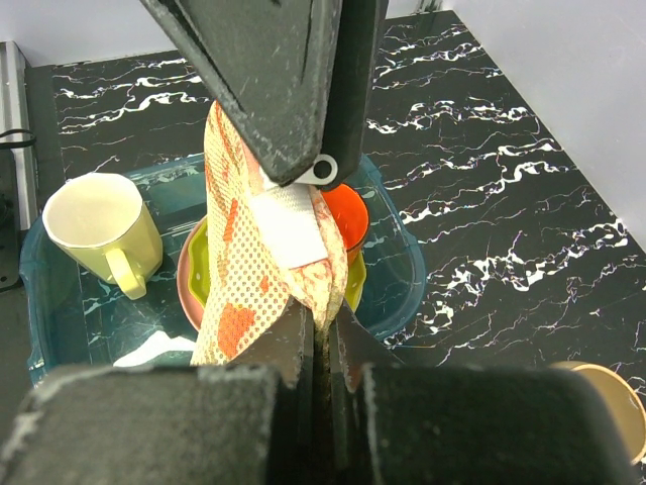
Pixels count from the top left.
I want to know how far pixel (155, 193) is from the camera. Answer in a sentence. From the lens, pixel (155, 193) is about 431 mm away.
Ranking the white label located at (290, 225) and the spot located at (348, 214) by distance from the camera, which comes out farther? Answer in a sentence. Of the white label located at (290, 225) and the spot located at (348, 214), the one with the larger depth is the spot located at (348, 214).
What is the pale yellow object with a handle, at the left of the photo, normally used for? It is normally used for holding drinks.
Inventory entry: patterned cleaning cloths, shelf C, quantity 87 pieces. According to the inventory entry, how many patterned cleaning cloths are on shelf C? There are 87 pieces on shelf C.
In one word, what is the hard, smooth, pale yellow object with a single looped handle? Mug
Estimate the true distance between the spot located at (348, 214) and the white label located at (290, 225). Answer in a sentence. The spot located at (348, 214) and the white label located at (290, 225) sit about 301 mm from each other.
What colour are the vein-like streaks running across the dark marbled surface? White
